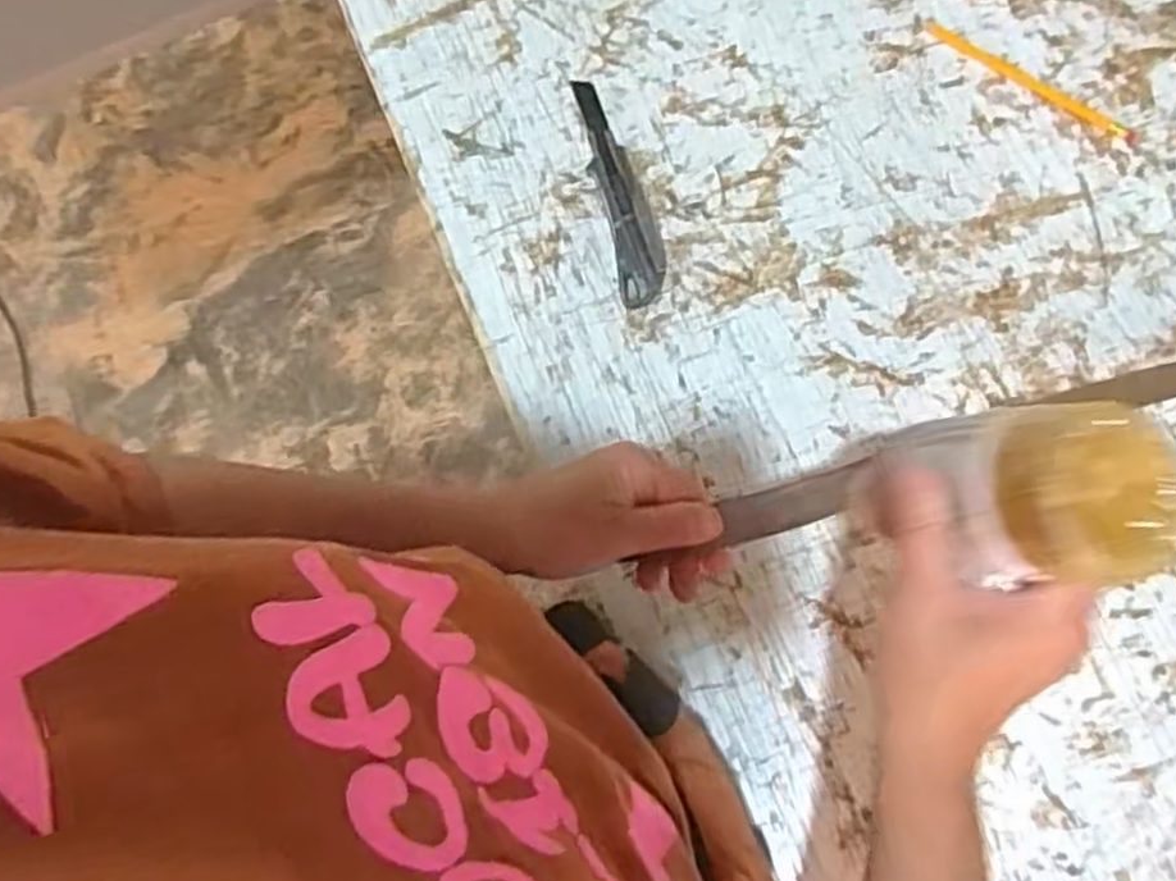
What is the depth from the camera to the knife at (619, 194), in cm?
63.0
